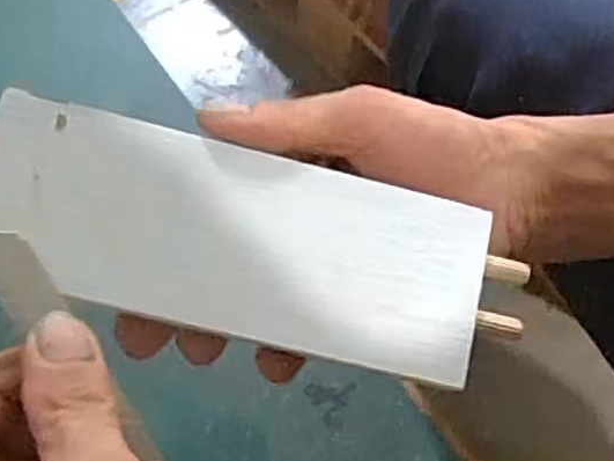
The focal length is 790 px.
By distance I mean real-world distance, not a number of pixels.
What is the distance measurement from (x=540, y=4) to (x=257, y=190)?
192 mm

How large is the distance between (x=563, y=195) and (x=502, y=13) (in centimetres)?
12.1

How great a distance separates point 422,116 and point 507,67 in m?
0.12

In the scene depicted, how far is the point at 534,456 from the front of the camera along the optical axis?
0.77 metres

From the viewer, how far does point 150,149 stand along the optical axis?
0.898 ft

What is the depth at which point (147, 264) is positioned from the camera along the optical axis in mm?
265

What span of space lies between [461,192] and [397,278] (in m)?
0.04

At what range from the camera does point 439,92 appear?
0.40 meters

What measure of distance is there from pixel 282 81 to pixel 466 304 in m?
0.70

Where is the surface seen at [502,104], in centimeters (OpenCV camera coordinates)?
(9.7, -6.3, 39.6)

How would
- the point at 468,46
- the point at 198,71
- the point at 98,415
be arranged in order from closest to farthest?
the point at 98,415
the point at 468,46
the point at 198,71

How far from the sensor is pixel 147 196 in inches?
10.63

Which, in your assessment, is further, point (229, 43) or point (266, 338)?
point (229, 43)

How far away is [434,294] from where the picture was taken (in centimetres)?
27.6

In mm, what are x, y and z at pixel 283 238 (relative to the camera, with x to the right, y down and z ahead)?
(-8, 3, 273)

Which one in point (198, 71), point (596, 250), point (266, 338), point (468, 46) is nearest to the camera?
point (266, 338)

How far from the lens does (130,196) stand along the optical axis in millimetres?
269

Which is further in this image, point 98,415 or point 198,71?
point 198,71

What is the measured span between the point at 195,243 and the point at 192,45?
75.2 centimetres

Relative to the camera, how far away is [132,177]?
271 mm

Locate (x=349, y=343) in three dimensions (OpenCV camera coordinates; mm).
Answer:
(14, 38, 269)

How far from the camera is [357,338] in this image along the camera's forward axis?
0.27 metres

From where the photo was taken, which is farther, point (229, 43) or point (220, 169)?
point (229, 43)
